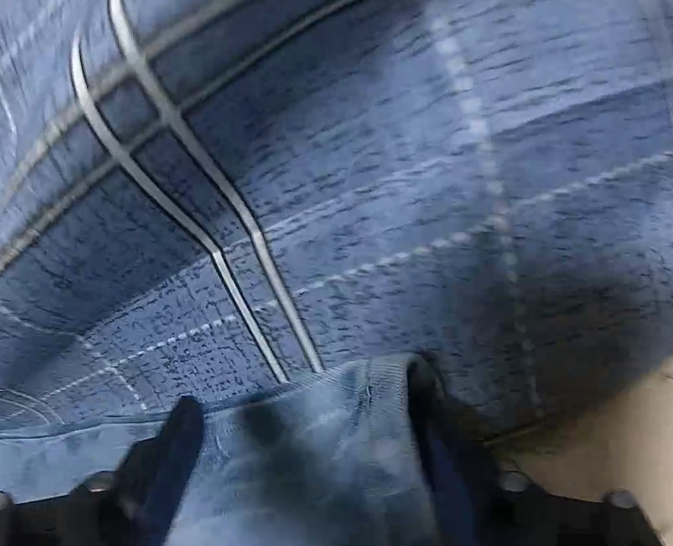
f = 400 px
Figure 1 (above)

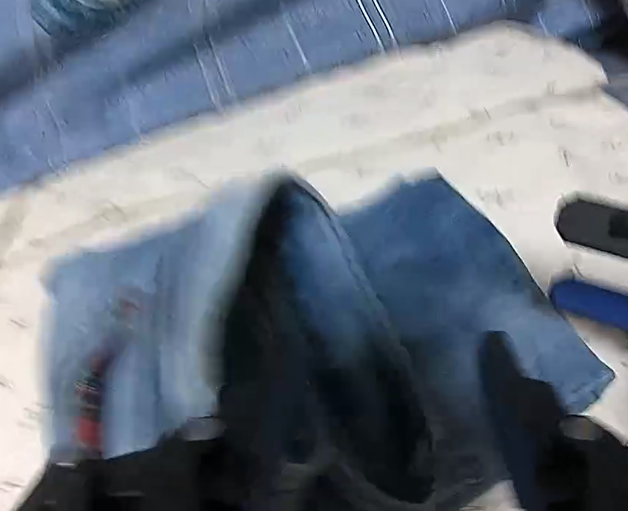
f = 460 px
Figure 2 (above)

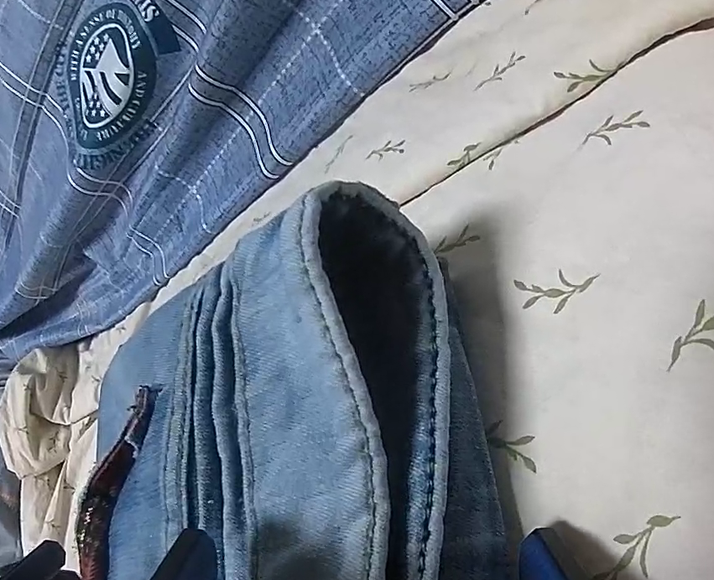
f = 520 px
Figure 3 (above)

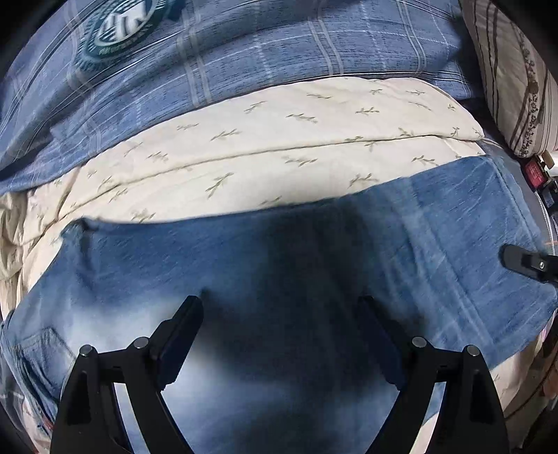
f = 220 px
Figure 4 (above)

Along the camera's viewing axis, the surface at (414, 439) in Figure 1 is ten centimetres out.
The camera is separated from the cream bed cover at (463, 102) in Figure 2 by thirty-five centimetres.
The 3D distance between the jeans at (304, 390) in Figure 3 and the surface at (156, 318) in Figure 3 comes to nine centimetres.
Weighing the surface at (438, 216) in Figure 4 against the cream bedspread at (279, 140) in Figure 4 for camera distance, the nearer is the surface at (438, 216) in Figure 4.
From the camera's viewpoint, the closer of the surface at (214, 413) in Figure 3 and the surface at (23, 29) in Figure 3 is the surface at (214, 413) in Figure 3.
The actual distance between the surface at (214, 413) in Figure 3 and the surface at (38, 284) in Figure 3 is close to forty-four centimetres.
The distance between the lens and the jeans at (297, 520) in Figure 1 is ten centimetres.
